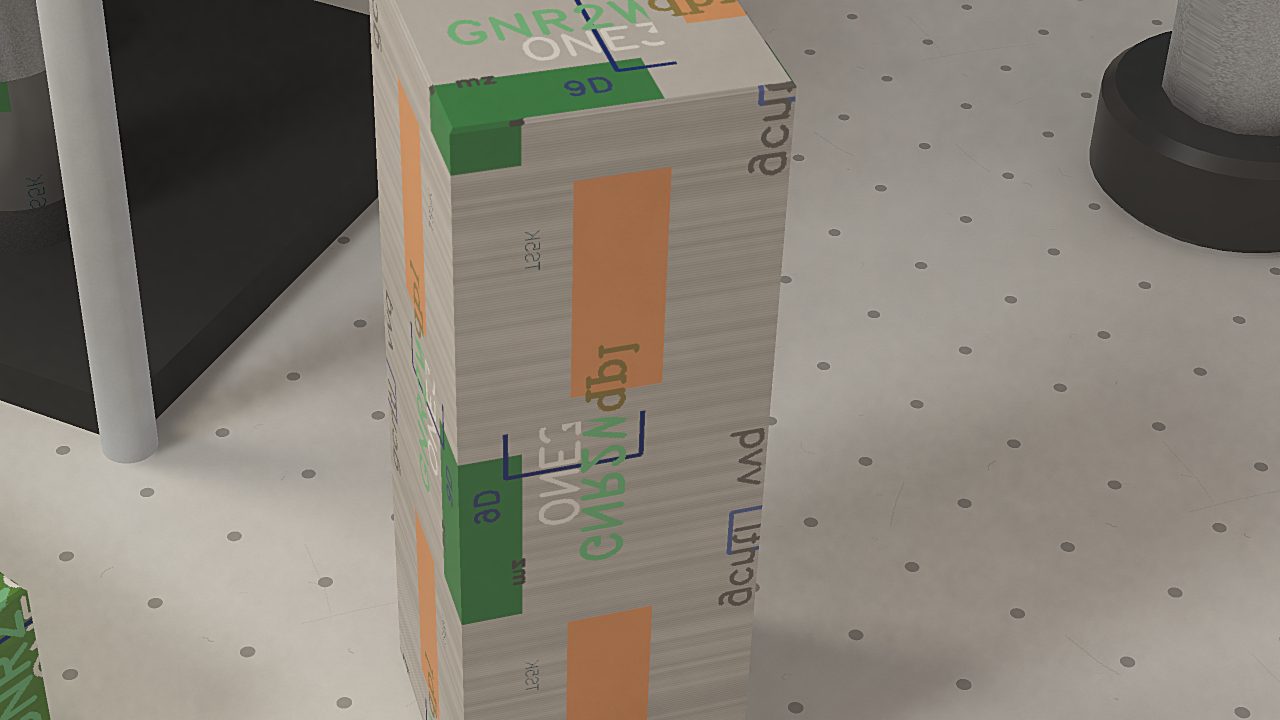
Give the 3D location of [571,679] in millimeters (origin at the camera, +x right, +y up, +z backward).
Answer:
(-15, -71, -525)

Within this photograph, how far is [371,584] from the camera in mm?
626

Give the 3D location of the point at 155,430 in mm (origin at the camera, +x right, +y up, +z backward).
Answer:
(-137, -20, -664)

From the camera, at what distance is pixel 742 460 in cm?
50.0

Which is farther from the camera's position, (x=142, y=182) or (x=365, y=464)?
(x=142, y=182)

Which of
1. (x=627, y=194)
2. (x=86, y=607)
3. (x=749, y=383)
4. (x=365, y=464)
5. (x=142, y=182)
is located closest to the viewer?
(x=627, y=194)

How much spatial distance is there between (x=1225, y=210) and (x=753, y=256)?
1.068 ft

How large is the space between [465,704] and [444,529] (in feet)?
0.138

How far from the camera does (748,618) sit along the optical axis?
0.530m

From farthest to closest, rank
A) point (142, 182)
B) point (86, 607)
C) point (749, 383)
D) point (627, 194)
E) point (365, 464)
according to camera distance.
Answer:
point (142, 182) → point (365, 464) → point (86, 607) → point (749, 383) → point (627, 194)

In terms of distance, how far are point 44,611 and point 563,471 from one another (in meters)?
0.195

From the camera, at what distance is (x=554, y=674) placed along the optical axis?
0.522 meters

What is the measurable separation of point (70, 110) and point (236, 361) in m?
0.129

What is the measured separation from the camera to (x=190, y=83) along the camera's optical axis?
794 millimetres

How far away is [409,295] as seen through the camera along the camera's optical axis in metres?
0.500

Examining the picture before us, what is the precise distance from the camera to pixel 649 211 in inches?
17.79

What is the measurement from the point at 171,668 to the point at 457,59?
0.727 ft

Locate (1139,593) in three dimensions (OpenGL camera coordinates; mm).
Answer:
(135, -63, -632)

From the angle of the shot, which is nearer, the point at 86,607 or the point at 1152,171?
the point at 86,607

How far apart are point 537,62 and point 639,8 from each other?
29mm

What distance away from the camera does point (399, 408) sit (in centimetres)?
54.0

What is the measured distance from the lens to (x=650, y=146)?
44.3cm

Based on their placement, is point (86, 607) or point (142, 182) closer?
point (86, 607)
